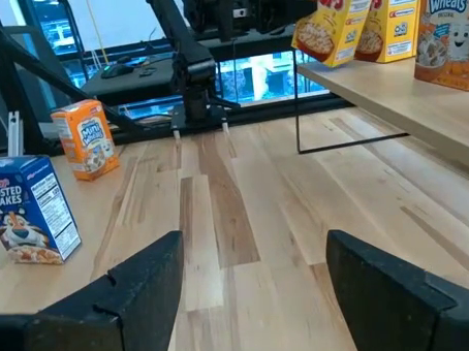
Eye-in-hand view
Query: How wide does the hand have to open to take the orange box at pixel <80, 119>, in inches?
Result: roughly 3.2 in
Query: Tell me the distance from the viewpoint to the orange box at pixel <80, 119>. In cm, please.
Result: roughly 55.4 cm
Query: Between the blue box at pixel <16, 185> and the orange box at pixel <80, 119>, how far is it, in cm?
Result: roughly 23.9 cm
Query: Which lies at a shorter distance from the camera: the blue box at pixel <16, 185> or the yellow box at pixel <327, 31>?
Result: the blue box
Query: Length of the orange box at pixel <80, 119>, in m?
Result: roughly 0.128 m
